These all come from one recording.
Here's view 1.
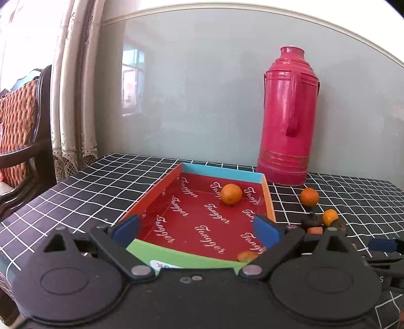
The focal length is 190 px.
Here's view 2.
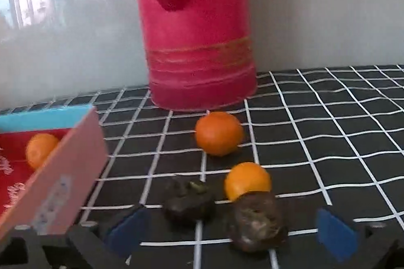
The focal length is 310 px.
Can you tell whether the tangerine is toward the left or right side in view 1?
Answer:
right
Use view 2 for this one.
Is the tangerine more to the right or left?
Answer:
left
